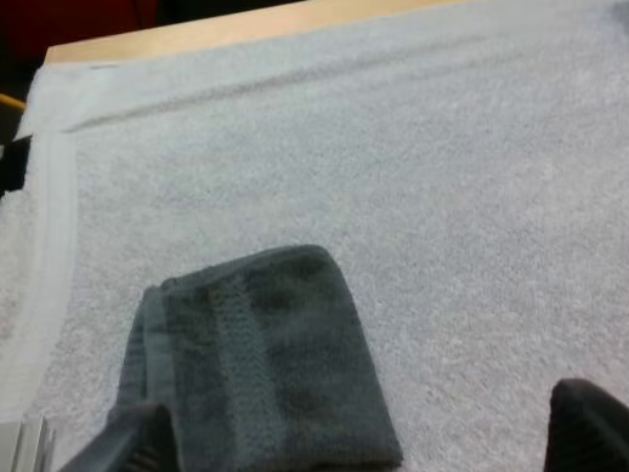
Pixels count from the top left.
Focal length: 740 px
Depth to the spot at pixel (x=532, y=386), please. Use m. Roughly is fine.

0.39 meters from the camera.

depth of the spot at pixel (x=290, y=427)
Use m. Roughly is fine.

I'd estimate 0.37 meters.

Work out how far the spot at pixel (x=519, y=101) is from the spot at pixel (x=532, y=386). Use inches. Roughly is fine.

I'd say 10 inches.

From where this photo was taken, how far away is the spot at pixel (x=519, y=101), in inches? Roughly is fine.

22 inches.

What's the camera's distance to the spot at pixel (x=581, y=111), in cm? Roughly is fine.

I'd estimate 55 centimeters.

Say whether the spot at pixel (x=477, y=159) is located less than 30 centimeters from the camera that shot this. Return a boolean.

false

